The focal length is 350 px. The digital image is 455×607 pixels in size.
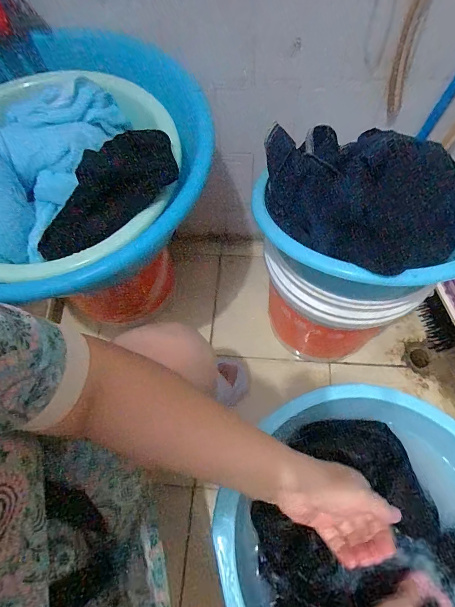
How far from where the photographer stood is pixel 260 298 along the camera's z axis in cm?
101.3

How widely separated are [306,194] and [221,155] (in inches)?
11.89

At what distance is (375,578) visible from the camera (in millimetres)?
390

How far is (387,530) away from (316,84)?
677mm

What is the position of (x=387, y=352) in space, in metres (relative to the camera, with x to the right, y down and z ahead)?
(0.391, 0.120, 0.837)

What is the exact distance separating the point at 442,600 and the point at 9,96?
0.83 meters

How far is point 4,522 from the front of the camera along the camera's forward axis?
0.837 ft

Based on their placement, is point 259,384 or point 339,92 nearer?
point 339,92

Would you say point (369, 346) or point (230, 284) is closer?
point (369, 346)

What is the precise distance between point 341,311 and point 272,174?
0.23m

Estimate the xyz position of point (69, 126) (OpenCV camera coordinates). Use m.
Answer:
(-0.218, -0.244, 0.483)

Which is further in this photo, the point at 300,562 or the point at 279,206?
the point at 279,206

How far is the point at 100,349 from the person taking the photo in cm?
31.5

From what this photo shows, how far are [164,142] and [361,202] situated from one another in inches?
12.06

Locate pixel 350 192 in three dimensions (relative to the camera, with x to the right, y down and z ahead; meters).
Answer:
(0.189, -0.170, 0.535)

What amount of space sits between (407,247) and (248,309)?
0.55m

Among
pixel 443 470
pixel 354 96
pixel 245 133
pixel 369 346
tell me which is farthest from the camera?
pixel 369 346

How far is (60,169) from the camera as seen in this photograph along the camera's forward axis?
46.6cm

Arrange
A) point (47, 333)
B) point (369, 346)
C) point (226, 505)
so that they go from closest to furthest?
point (47, 333), point (226, 505), point (369, 346)

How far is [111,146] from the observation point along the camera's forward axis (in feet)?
1.48

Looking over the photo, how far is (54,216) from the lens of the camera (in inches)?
19.05

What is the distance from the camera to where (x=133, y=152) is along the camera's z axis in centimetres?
45.9

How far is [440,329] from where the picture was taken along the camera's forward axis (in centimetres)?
82.5
